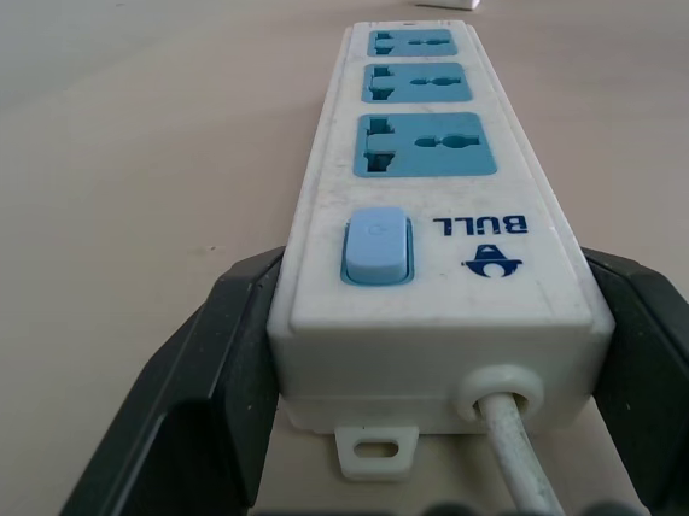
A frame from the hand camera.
Which should you avoid if you want the larger object, the power strip at pixel <437, 289> or the blue switch at pixel <378, 239>?
Answer:
the blue switch
A snug case is made for the power strip at pixel <437, 289> and another for the blue switch at pixel <378, 239>. Which case should the gripper reach for to store the power strip at pixel <437, 289>, the bigger box or the smaller box?
Answer:
the bigger box
